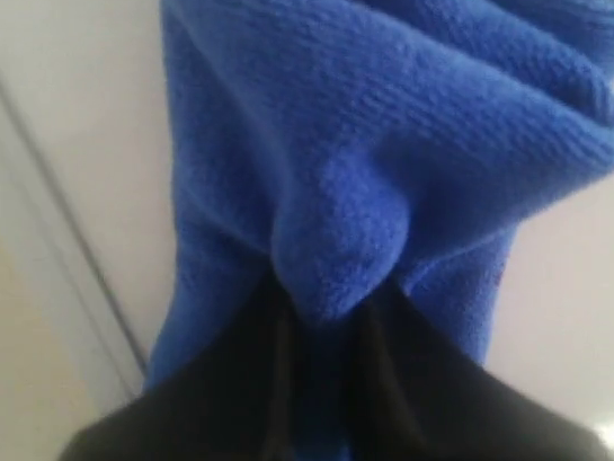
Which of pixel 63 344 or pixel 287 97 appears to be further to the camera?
pixel 63 344

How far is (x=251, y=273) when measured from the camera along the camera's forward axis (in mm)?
120

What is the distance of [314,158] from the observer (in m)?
0.095

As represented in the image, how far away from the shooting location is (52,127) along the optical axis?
127 millimetres

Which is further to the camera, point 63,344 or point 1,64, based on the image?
point 63,344

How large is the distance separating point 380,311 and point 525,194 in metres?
0.033

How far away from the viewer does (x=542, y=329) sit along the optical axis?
0.580 feet

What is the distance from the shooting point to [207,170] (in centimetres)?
11.1

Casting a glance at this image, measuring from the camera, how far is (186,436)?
6.2 centimetres

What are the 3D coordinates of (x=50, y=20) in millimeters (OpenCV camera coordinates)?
(-54, -44, 117)

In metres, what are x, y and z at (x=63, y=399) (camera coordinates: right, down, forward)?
(-0.068, 0.047, 0.162)

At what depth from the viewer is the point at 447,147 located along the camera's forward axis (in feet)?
0.309

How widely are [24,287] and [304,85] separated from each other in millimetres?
96

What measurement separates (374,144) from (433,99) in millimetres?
12

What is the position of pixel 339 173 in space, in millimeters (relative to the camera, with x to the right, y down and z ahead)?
(6, -10, 95)

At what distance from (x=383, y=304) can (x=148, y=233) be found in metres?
0.070

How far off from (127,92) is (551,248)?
0.123 meters

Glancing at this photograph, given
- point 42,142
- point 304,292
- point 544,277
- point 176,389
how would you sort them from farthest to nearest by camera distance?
point 544,277 > point 42,142 > point 304,292 > point 176,389

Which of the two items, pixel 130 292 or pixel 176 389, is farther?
pixel 130 292

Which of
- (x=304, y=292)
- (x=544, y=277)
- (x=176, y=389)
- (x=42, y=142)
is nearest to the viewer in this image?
(x=176, y=389)

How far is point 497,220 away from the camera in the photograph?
0.338 feet

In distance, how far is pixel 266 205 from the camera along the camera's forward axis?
10.9 centimetres

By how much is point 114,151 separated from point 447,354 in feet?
0.294
